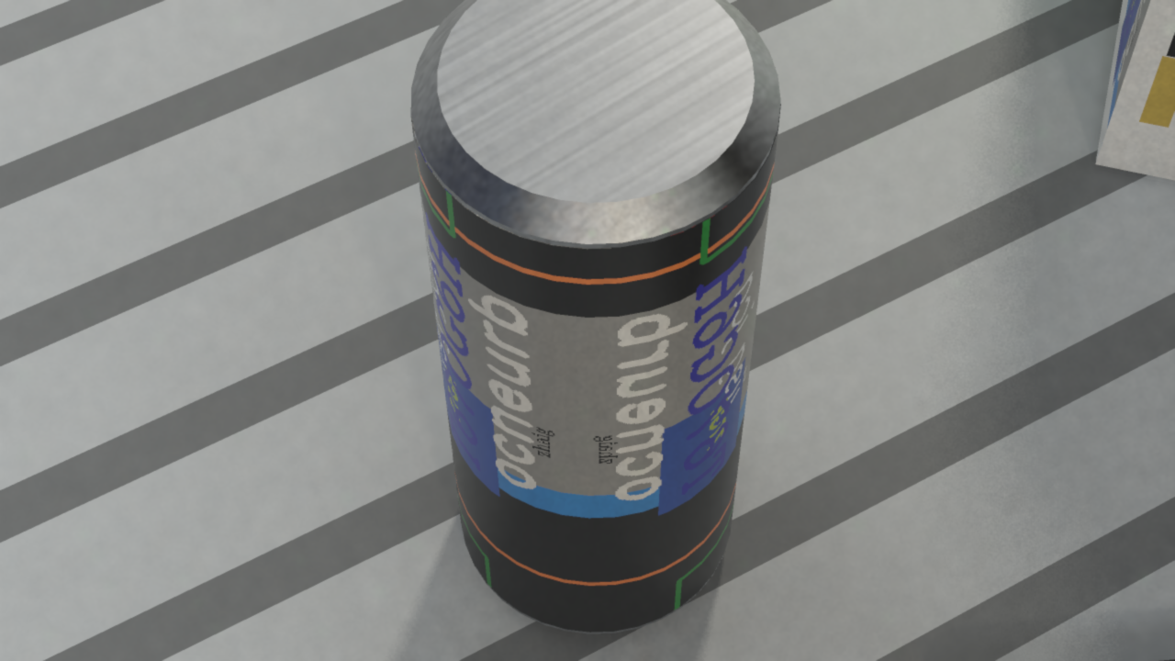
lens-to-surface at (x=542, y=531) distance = 0.35 metres.
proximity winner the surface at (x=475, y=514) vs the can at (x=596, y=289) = The can at (x=596, y=289).
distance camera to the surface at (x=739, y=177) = 0.28 metres.
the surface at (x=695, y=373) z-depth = 0.31 metres.
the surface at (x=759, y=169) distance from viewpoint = 0.28 metres.
